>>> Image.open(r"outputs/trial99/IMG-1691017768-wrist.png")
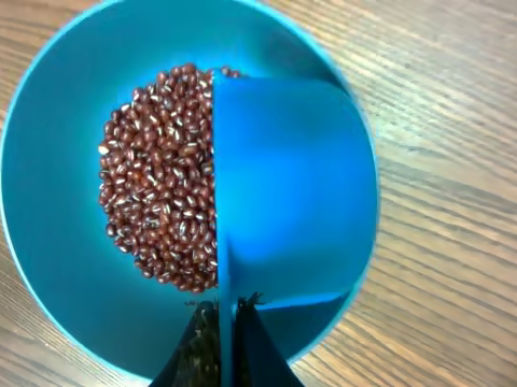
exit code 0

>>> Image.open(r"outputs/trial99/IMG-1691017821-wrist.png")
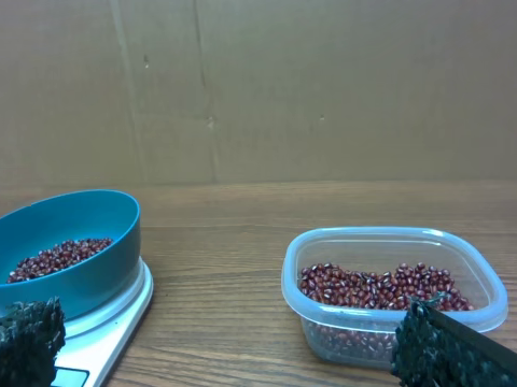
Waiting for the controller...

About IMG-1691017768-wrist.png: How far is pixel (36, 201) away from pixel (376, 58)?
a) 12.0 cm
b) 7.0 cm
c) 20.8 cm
c

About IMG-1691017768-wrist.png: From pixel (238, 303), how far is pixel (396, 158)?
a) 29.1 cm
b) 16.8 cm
b

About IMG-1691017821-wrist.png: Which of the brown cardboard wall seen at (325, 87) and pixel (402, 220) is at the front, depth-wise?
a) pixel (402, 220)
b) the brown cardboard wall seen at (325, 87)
a

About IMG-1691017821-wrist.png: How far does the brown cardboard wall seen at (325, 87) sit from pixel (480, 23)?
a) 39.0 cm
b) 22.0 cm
b

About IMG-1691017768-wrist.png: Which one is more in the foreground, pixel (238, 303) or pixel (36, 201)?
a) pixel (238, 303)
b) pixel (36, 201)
a

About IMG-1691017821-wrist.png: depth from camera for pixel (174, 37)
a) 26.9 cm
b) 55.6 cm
b

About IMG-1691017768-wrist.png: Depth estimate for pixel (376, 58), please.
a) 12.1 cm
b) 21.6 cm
b

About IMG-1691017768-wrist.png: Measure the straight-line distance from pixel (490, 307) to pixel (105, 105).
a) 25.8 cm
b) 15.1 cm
a

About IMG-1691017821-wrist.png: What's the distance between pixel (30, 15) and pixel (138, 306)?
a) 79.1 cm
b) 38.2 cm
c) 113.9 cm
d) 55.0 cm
d

